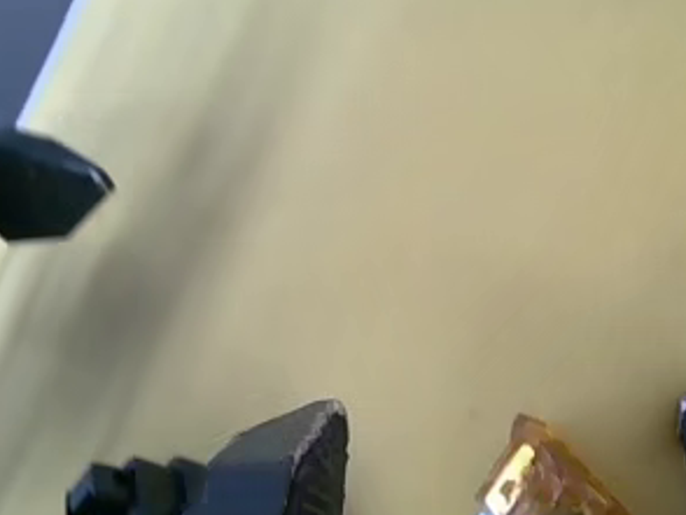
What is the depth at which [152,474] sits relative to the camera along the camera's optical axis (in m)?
0.14

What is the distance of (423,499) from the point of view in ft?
0.41

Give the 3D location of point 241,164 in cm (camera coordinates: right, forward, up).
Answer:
(-2.4, 22.8, 2.2)

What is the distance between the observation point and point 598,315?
0.367 ft

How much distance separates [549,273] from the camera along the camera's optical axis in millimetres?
121

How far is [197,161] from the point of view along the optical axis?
252mm

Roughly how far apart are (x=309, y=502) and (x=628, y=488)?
0.04 metres

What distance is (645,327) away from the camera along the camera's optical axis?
10.6cm

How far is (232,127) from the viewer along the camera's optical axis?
242 mm

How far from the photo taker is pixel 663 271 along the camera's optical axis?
0.11 metres

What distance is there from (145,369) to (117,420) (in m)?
0.01

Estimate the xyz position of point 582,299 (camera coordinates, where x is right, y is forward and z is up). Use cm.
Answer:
(3.1, 11.5, -0.5)

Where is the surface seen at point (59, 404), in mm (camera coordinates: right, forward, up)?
(-81, 268, -43)

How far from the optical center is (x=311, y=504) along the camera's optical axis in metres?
0.08
